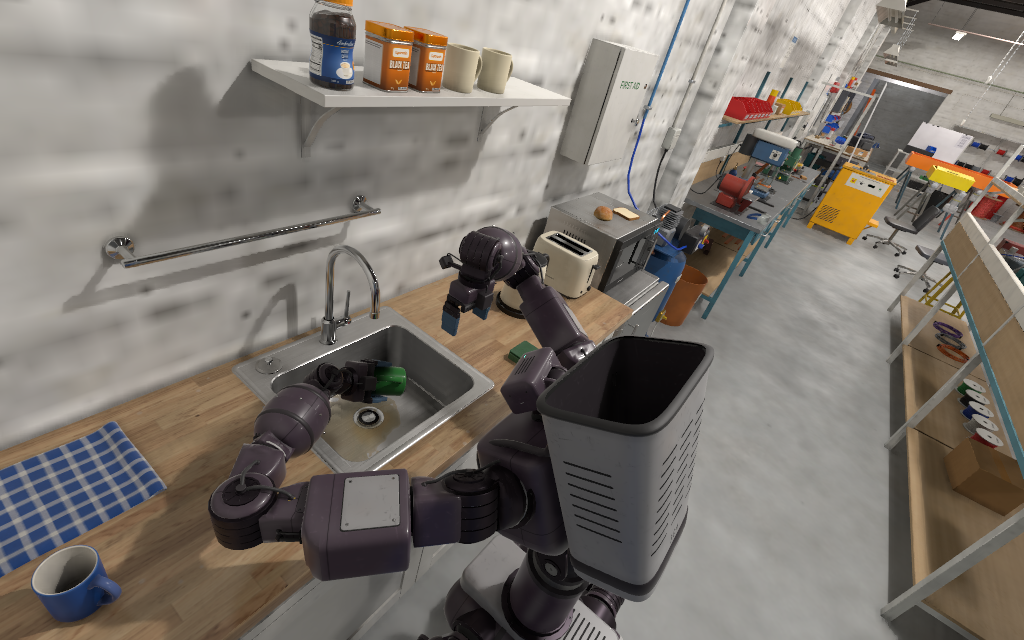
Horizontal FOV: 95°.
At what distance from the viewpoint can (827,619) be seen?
2.089 m

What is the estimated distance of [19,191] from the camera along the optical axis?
2.569 feet

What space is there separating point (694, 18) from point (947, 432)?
10.196 ft

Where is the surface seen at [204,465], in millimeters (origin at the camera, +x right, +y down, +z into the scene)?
(-667, 316, 1030)

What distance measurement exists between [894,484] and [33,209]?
401.6cm

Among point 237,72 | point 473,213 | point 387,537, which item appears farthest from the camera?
point 473,213

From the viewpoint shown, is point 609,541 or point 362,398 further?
point 362,398

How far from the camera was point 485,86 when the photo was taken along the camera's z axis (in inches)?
49.41

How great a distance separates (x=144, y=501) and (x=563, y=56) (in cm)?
184.0

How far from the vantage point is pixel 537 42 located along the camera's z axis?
1626 millimetres

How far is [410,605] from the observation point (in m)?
1.741

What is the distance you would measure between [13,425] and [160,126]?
66.9cm

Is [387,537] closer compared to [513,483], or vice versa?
[387,537]

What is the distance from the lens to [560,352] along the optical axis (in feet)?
3.919

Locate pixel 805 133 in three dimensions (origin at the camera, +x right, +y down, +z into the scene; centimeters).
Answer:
(591.1, -375.6, 955.7)

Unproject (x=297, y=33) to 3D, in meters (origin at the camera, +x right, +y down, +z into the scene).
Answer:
(-0.452, -0.604, 1.000)

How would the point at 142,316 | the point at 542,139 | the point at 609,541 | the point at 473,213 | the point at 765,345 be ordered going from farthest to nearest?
the point at 765,345, the point at 542,139, the point at 473,213, the point at 142,316, the point at 609,541

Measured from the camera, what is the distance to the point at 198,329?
1.165 m

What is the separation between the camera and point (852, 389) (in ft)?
12.326

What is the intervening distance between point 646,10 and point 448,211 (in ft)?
4.385

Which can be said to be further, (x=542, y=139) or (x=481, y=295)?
(x=542, y=139)

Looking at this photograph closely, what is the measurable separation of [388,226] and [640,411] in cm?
95.9

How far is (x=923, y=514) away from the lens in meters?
2.459
